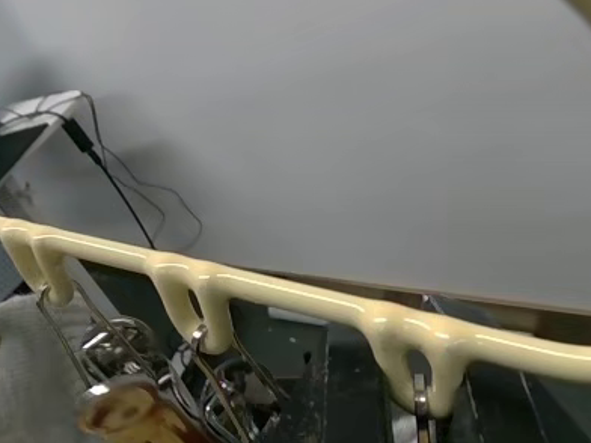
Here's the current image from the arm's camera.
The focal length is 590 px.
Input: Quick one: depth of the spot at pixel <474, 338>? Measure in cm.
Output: About 6.9 centimeters from the camera.
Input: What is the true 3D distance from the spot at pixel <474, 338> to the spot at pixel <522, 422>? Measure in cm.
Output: 1.1 centimeters
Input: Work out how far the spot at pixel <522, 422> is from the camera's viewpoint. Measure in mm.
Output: The camera is 64 millimeters from the spot at pixel <522, 422>.
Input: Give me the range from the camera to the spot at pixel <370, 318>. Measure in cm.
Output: It's roughly 7.5 centimeters from the lens.
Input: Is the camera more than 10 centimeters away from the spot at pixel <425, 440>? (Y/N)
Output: N.
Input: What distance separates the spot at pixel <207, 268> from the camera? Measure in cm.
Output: Roughly 8.9 centimeters from the viewpoint.
